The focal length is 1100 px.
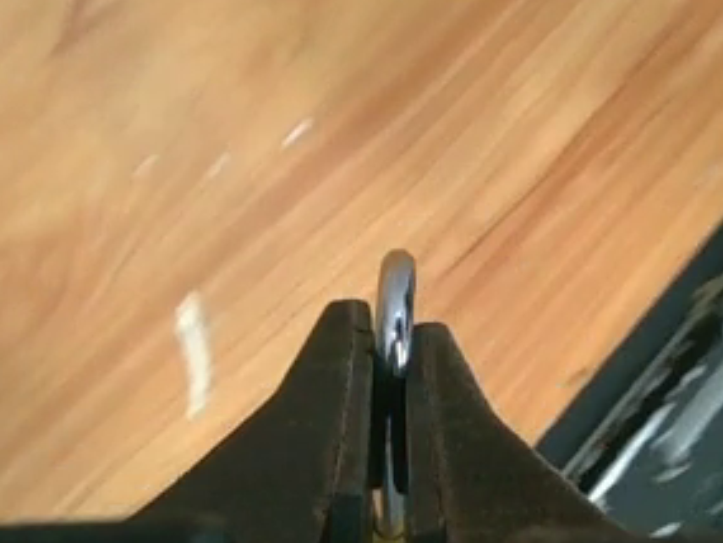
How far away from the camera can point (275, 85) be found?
1.056 feet

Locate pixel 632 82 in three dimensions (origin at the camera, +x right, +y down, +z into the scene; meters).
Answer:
(0.096, -0.067, 0.381)

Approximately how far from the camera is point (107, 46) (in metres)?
0.299

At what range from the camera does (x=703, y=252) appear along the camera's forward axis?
1.335 ft

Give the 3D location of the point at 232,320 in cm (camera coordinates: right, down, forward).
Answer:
(-3.8, 1.4, 32.4)

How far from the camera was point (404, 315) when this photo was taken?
13.7cm

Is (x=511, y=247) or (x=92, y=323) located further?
(x=511, y=247)

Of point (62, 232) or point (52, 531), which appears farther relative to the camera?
point (62, 232)

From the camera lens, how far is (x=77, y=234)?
0.988 feet

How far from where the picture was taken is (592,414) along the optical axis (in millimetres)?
390

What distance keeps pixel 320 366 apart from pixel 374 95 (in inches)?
9.04

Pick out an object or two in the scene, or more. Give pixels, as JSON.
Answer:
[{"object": "shackle", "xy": [394, 290]}]

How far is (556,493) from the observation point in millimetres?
85

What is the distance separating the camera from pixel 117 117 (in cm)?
30.2

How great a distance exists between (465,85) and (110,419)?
0.150m

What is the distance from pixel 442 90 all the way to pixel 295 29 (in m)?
0.054

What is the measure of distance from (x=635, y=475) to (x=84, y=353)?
0.206 meters

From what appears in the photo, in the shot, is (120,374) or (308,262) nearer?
(120,374)
